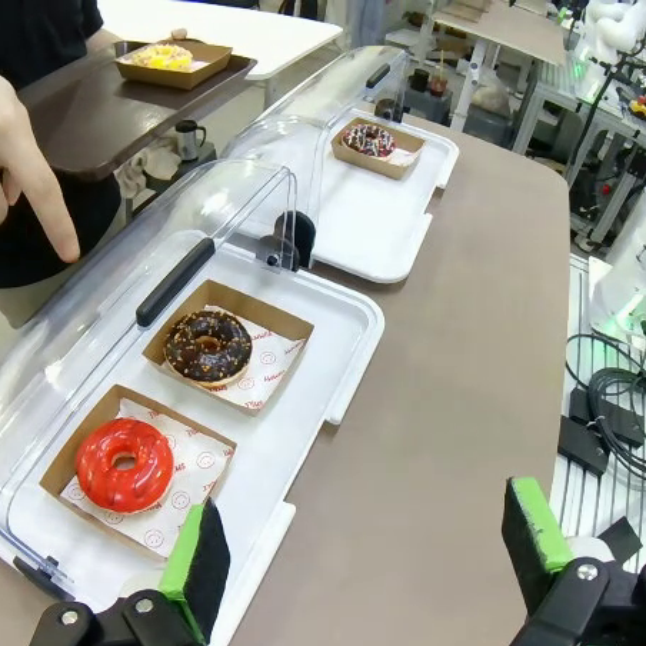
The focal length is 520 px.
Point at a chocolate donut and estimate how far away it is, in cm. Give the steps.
Pixel: (207, 343)
Edge pixels: (165, 348), (250, 348)
Apparent span = 250 − 165 = 85 px
Physical span ≈ 9.0 cm
Distance = focal length × physical span ÷ apparent span = 520 × 9.0 ÷ 85 = 55.1 cm
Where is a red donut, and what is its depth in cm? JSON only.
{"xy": [132, 489], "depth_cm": 42.0}
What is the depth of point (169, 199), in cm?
46.2
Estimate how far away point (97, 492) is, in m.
0.414
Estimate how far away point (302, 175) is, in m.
0.566
